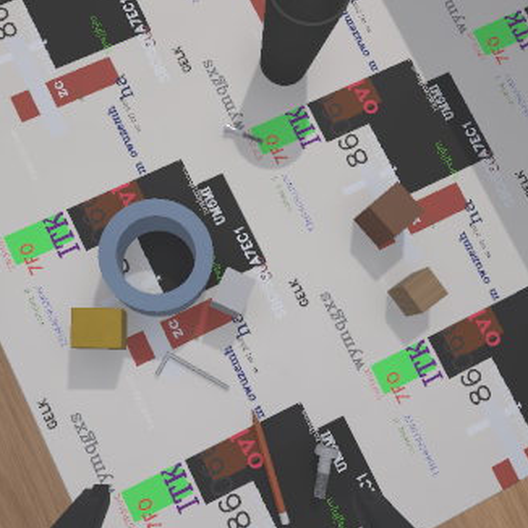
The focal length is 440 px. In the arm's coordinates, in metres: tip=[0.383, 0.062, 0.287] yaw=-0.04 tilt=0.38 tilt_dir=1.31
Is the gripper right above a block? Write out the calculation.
Block: at (232, 292)
Where the gripper would land: (197, 405)
Error right in the picture ≈ 0.033 m
Error up in the picture ≈ 0.111 m
Picture right, in the arm's axes = (cos(yaw), sin(yaw)) = (cos(-0.04), sin(-0.04)) = (0.999, -0.040)
Picture up, in the arm's axes = (-sin(yaw), cos(yaw)) = (0.040, 0.999)
Move = error right × picture right + error up × picture up = 0.033 × (0.999, -0.040) + 0.111 × (0.040, 0.999) = (0.037, 0.110) m
Goal = tip + move = (0.383, 0.062) + (0.037, 0.110) = (0.420, 0.172) m
Distance to move = √(0.037² + 0.110²) = 0.116 m
Lined up (within 0.02 m)? 0.116 ≥ 0.02, so no
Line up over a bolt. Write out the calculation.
Bolt: at (324, 468)
Where the gripper would land: (197, 405)
Error right in the picture ≈ 0.127 m
Error up in the picture ≈ -0.063 m
Picture right, in the arm's axes = (cos(yaw), sin(yaw)) = (cos(-0.04), sin(-0.04)) = (0.999, -0.040)
Picture up, in the arm's axes = (-sin(yaw), cos(yaw)) = (0.040, 0.999)
Move = error right × picture right + error up × picture up = 0.127 × (0.999, -0.040) + (-0.063) × (0.040, 0.999) = (0.124, -0.068) m
Goal = tip + move = (0.383, 0.062) + (0.124, -0.068) = (0.507, -0.006) m
Distance to move = √(0.124² + (-0.068)²) = 0.141 m
Lined up before the move (within 0.02 m)? 0.141 ≥ 0.02, so no
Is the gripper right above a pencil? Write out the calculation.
Pencil: at (269, 470)
Where the gripper would land: (197, 405)
Error right in the picture ≈ 0.073 m
Error up in the picture ≈ -0.065 m
Picture right, in the arm's axes = (cos(yaw), sin(yaw)) = (cos(-0.04), sin(-0.04)) = (0.999, -0.040)
Picture up, in the arm's axes = (-sin(yaw), cos(yaw)) = (0.040, 0.999)
Move = error right × picture right + error up × picture up = 0.073 × (0.999, -0.040) + (-0.065) × (0.040, 0.999) = (0.070, -0.068) m
Goal = tip + move = (0.383, 0.062) + (0.070, -0.068) = (0.453, -0.006) m
Distance to move = √(0.070² + (-0.068)²) = 0.098 m
Lined up (within 0.02 m)? 0.098 ≥ 0.02, so no
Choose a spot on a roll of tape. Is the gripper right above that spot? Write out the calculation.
Roll of tape: at (140, 225)
Where the gripper would land: (197, 405)
Error right in the picture ≈ -0.058 m
Error up in the picture ≈ 0.180 m
Picture right, in the arm's axes = (cos(yaw), sin(yaw)) = (cos(-0.04), sin(-0.04)) = (0.999, -0.040)
Picture up, in the arm's axes = (-sin(yaw), cos(yaw)) = (0.040, 0.999)
Move = error right × picture right + error up × picture up = -0.058 × (0.999, -0.040) + 0.180 × (0.040, 0.999) = (-0.051, 0.182) m
Goal = tip + move = (0.383, 0.062) + (-0.051, 0.182) = (0.332, 0.244) m
Distance to move = √((-0.051)² + 0.182²) = 0.189 m
Lined up (within 0.02 m)? 0.189 ≥ 0.02, so no
